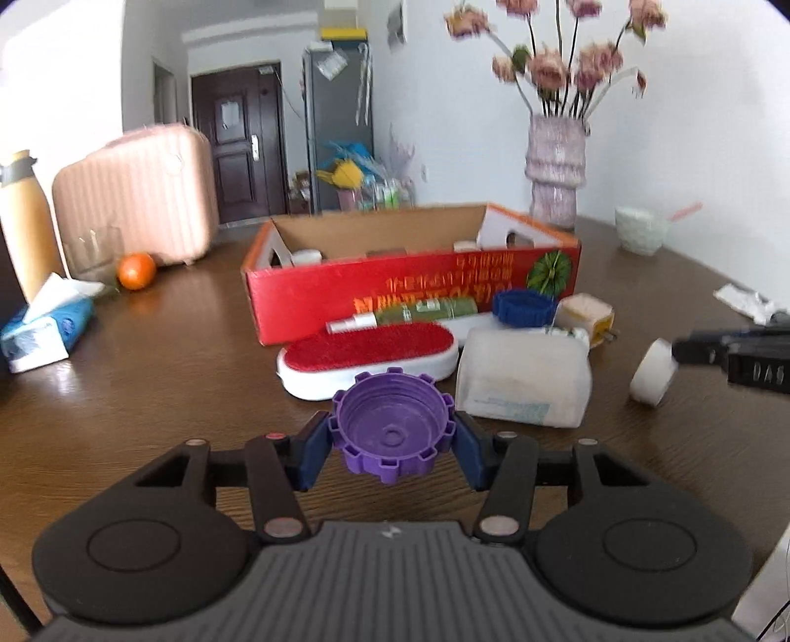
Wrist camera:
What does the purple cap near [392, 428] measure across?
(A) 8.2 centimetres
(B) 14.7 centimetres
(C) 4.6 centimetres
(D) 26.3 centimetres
C
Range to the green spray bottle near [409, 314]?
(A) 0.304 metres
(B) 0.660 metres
A
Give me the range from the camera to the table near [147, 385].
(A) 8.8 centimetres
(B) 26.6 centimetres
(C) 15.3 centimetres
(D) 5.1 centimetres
B
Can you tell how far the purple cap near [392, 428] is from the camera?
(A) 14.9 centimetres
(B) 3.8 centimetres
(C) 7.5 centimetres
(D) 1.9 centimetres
A
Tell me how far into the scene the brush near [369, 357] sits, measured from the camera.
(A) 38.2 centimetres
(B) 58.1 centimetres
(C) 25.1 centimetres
C
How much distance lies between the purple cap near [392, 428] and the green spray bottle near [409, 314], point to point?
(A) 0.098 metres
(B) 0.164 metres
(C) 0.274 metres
B
